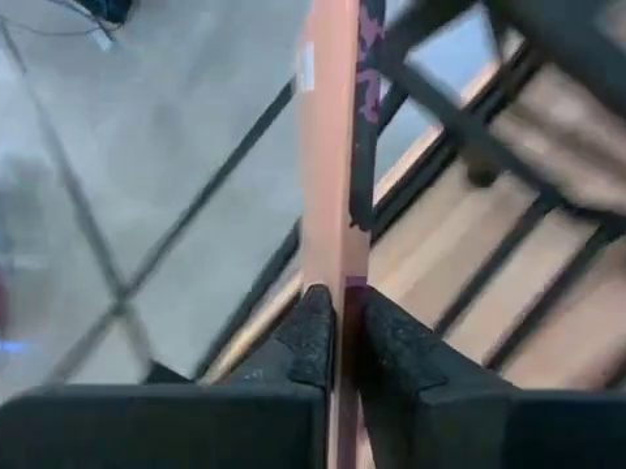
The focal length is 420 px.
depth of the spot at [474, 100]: 0.39 metres
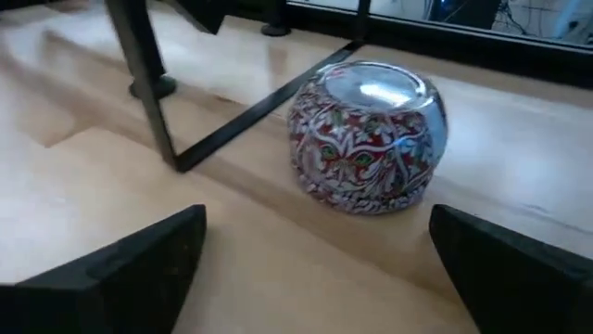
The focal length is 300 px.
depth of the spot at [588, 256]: 0.10 metres
